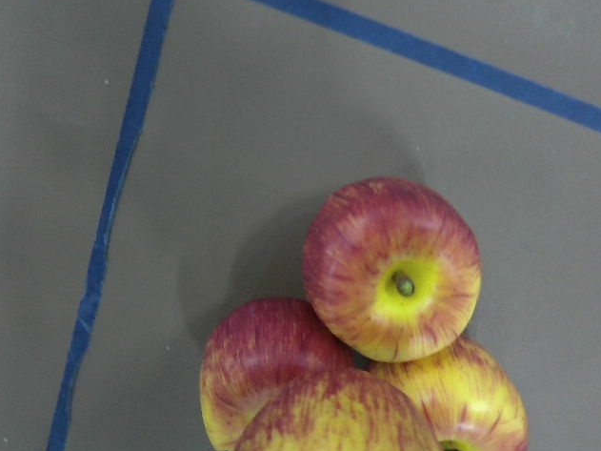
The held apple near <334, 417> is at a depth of 11.7 cm.
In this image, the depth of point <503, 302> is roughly 22.4 cm.
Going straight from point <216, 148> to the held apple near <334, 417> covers 13.3 cm.
